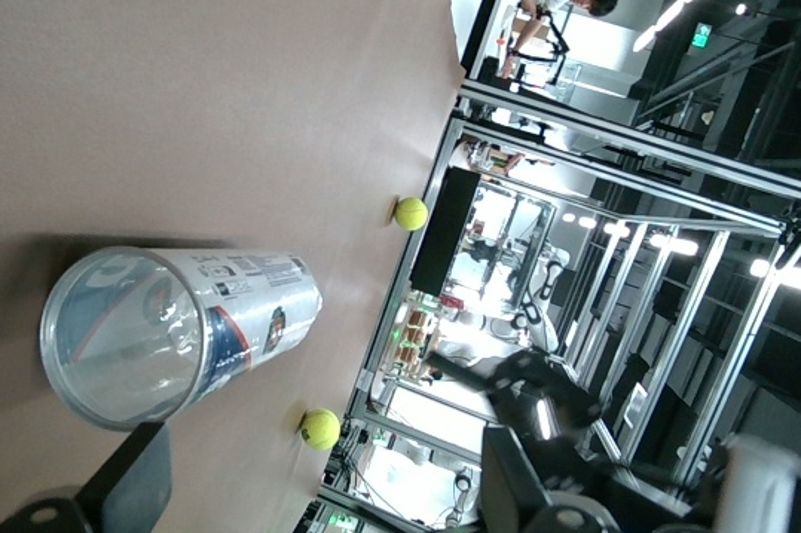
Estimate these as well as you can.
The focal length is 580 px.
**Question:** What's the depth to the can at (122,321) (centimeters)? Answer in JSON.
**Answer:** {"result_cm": 27.5}

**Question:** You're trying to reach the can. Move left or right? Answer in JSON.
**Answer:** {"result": "left"}

